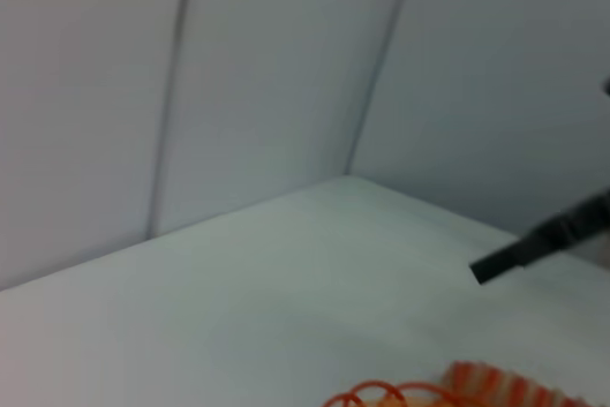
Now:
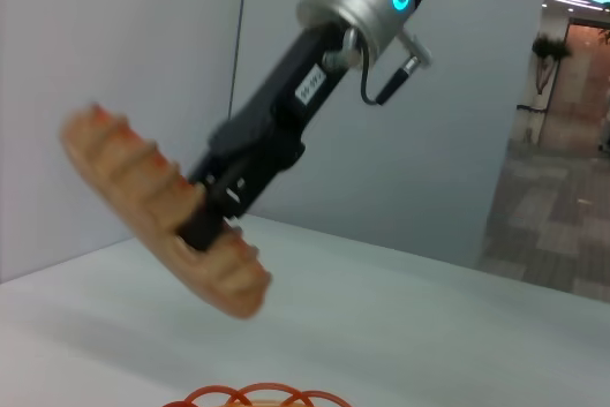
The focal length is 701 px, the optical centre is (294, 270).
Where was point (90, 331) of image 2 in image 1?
[238, 296]
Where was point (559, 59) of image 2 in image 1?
out of view
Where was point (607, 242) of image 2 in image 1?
out of view
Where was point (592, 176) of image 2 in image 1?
out of view
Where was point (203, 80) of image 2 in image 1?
[348, 46]
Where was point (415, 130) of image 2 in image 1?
[557, 114]
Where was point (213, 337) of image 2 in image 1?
[349, 314]
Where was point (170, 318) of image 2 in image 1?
[307, 290]
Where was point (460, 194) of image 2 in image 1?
[594, 183]
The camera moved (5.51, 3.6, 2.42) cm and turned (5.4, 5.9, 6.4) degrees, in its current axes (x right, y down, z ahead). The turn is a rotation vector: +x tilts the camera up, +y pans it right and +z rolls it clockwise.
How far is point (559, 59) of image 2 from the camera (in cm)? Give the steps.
In image 1: out of view, so can't triangulate
Depth ≈ 381.2 cm
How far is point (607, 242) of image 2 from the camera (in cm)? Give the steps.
In image 1: out of view, so can't triangulate
Depth ≈ 281.7 cm
